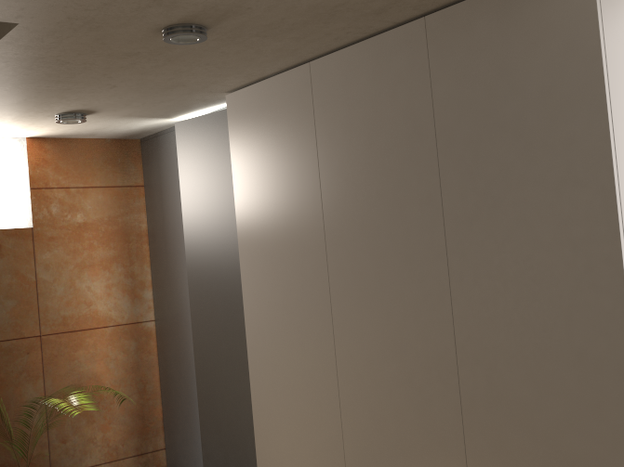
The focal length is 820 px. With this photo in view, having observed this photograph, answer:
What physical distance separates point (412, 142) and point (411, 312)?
718 millimetres

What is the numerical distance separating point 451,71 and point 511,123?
0.37 meters

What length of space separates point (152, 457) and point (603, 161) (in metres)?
4.26

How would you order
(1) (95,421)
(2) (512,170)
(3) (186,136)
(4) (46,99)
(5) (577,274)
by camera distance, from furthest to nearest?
(1) (95,421) → (3) (186,136) → (4) (46,99) → (2) (512,170) → (5) (577,274)

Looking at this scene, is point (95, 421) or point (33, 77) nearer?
point (33, 77)

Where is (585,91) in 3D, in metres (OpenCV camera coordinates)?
(0.92, -0.48, 2.72)

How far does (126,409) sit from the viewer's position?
583cm

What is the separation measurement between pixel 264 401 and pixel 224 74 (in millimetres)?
1738

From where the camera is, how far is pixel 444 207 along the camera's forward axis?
3285 mm

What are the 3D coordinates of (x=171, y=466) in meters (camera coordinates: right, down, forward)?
(-0.99, 1.64, 5.91)

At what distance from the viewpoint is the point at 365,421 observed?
12.4 ft

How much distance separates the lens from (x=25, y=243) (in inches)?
217

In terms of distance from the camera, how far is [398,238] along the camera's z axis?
3.52 meters

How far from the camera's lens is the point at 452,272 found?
3.27 m

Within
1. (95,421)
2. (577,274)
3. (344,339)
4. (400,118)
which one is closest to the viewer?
(577,274)

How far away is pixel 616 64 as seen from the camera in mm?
2704

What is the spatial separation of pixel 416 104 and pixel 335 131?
55 centimetres

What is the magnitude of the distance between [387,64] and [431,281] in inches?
37.4

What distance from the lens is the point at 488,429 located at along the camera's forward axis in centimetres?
317

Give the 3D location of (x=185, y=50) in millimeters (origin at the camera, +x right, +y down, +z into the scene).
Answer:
(-551, -802, 3632)

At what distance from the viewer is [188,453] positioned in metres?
5.69

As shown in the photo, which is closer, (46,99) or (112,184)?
(46,99)

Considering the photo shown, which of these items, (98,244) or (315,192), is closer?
(315,192)
